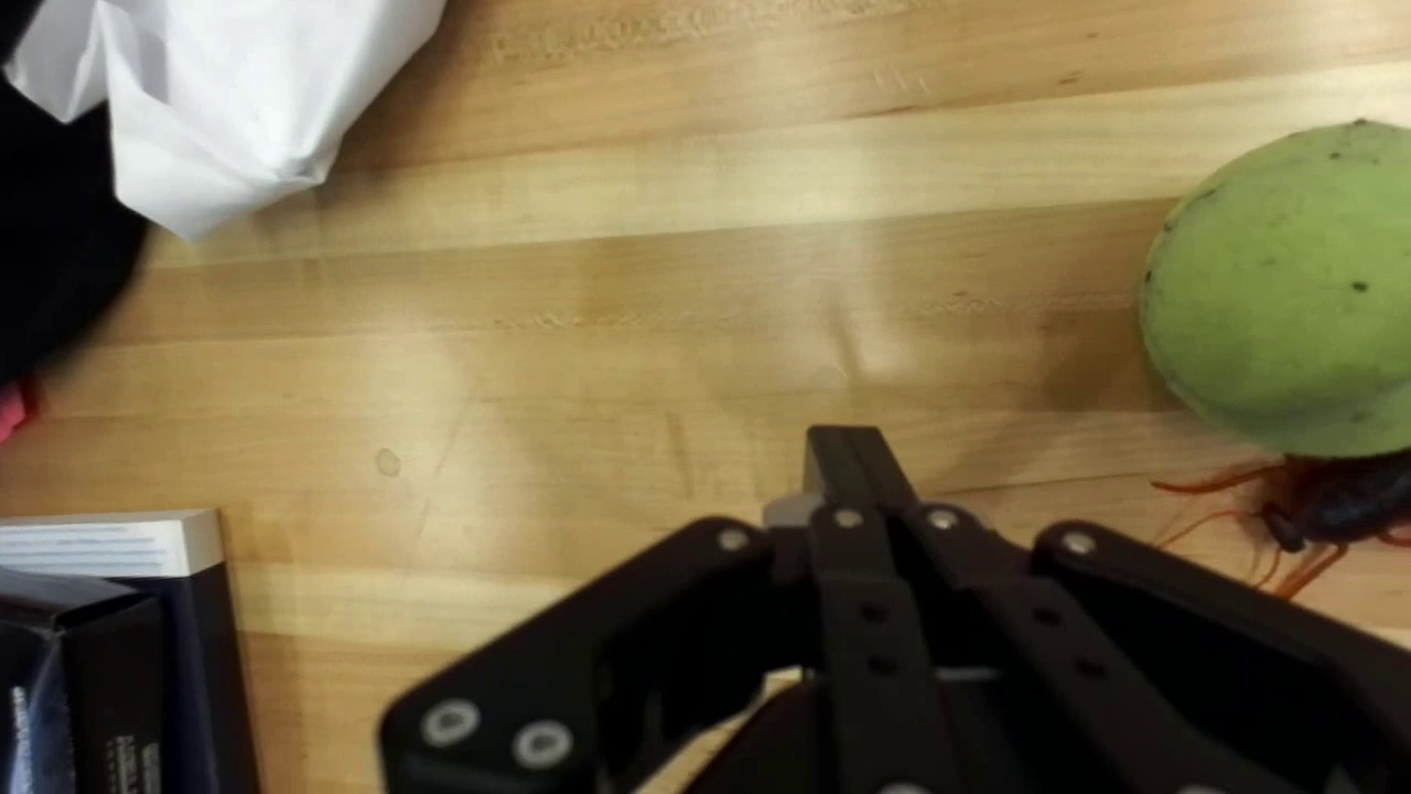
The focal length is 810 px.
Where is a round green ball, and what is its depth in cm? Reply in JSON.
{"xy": [1291, 293], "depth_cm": 13.6}
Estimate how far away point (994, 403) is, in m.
0.213
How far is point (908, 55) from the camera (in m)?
0.209
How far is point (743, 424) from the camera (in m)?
0.233
